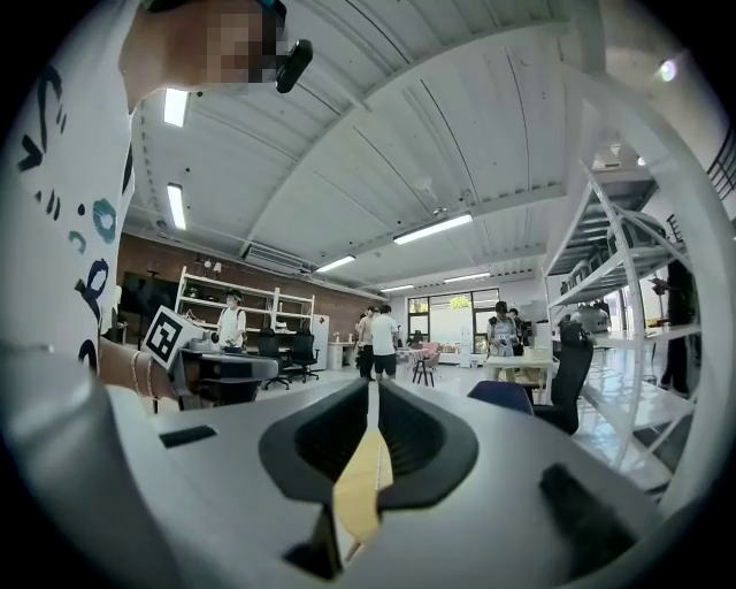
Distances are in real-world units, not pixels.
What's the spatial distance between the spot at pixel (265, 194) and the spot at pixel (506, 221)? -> 12.9ft
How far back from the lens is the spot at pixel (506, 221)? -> 8.1ft
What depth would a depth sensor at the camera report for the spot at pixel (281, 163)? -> 5.4ft
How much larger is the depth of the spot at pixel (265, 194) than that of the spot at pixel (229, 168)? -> 1.9ft
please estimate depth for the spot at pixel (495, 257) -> 11.8ft
